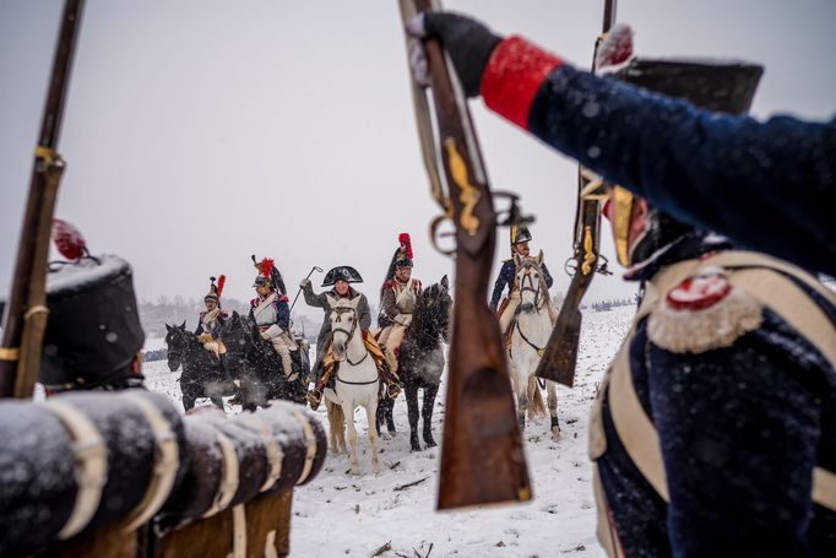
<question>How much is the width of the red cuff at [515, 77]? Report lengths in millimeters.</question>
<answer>My estimate is 155 mm.</answer>
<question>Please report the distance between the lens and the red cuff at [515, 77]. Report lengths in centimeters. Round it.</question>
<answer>It's 119 cm away.</answer>
